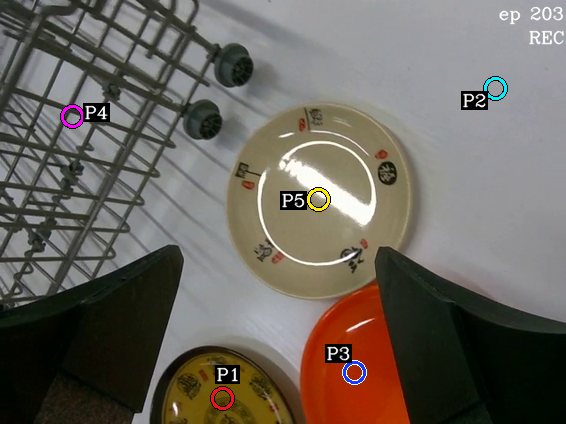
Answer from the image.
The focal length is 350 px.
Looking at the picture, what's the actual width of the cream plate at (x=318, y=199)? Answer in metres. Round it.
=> 0.15 metres
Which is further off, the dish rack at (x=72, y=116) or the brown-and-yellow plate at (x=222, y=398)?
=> the dish rack
